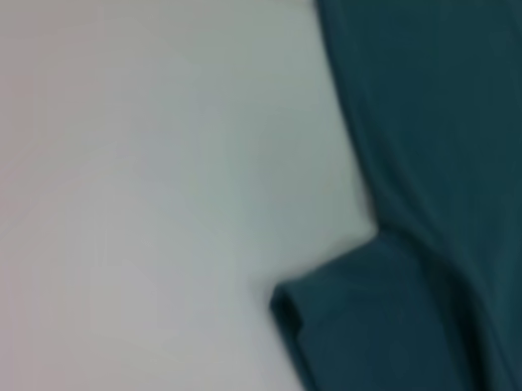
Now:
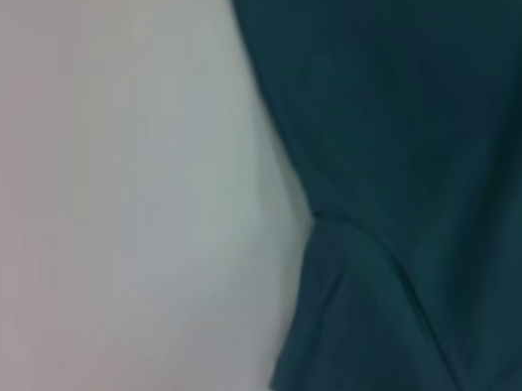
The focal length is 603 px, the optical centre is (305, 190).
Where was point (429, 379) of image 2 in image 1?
out of view
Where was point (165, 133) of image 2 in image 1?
[250, 113]
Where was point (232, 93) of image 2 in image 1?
[314, 101]
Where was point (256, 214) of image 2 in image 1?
[326, 207]
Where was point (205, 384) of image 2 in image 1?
[263, 351]
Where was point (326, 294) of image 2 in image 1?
[388, 297]
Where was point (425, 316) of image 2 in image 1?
[489, 335]
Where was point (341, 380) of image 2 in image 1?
[397, 384]
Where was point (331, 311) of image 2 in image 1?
[392, 314]
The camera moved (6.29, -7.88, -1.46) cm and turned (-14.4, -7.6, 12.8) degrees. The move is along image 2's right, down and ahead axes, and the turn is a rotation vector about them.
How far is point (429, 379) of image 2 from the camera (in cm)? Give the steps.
In image 1: out of view, so can't triangulate
Depth by eye ≈ 25.3 cm
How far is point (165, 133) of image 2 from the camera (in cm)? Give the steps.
In image 1: (250, 113)
Lens distortion: small
With the camera's turn undone = (250, 113) rotated by (14.4, 7.6, -12.8) degrees = (295, -41)
Parallax in y = -41 − 133 = -174 px
Pixels from centre = -41 − 190 = -231 px
Depth = (focal length × move down − pixels from centre × move ahead) / parallax = (603 × (-7.88) − (-231) × (-1.46)) / (-174) = (-4751.64 − 337.26) / (-174) = -5088.9 / (-174) = 29.2 cm
